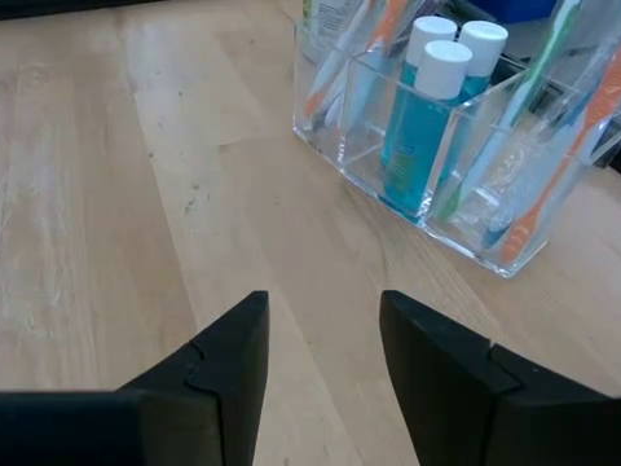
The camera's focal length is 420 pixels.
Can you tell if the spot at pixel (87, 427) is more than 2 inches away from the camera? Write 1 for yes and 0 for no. 0
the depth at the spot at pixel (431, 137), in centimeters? 22.0 centimeters
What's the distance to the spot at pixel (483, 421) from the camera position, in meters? 0.063 meters
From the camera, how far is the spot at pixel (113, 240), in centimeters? 23.8 centimeters
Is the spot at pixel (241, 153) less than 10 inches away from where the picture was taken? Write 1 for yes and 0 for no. 0
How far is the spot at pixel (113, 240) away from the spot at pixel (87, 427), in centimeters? 22.5 centimeters
